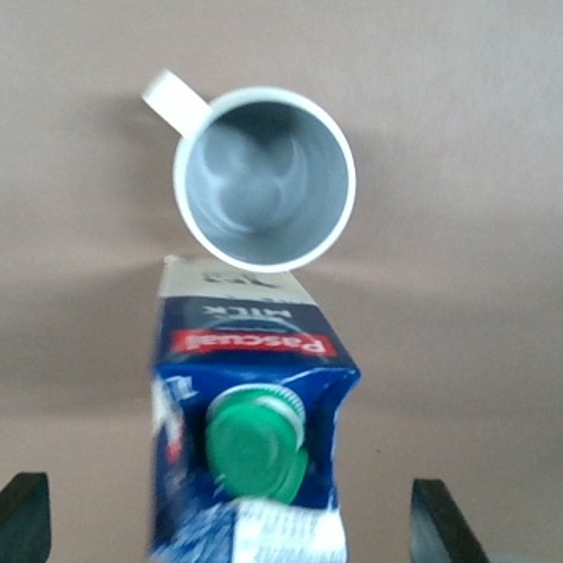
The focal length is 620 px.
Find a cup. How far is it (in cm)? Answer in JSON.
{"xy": [262, 162], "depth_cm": 36.5}
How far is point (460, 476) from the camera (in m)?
0.430
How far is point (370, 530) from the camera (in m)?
0.432
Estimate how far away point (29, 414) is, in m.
0.386
